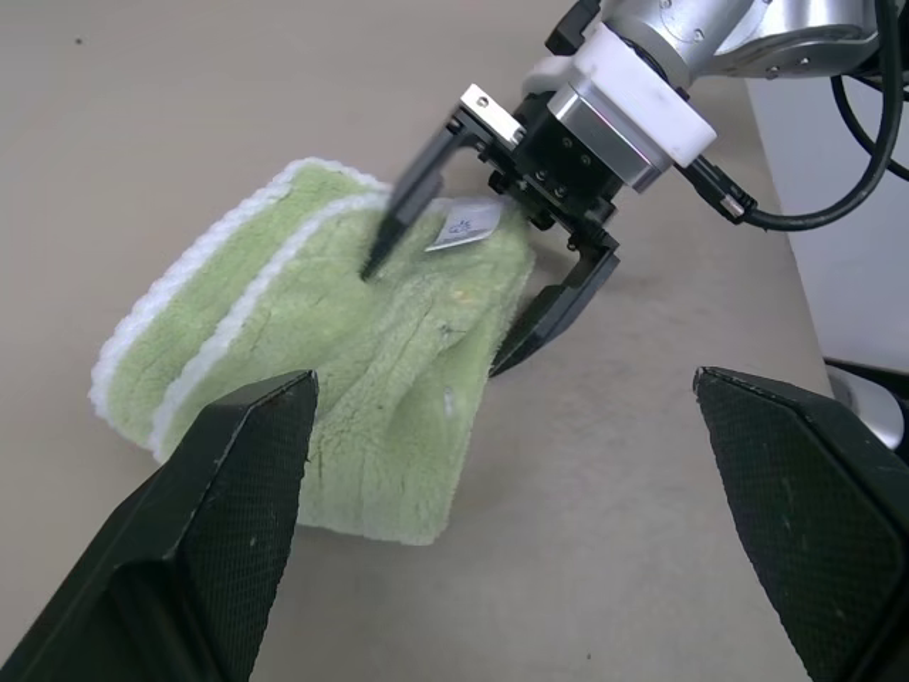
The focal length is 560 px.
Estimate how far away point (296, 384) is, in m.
0.093
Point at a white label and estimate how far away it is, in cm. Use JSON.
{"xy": [472, 220], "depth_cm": 22.7}
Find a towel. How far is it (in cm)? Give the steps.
Location: (266, 299)
Edge pixels: (156, 281), (481, 389)
Apparent span = √((481 − 156)² + (389 − 281)²) = 342 px
Real span ≈ 11.5 cm
Distance from the camera = focal length × real span / apparent span = 560 × 11.5 / 342 = 18.8 cm
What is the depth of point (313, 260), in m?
0.204
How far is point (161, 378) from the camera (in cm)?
17.1
